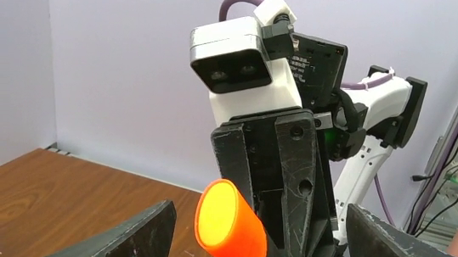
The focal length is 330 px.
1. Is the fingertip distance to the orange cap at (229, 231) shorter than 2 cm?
No.
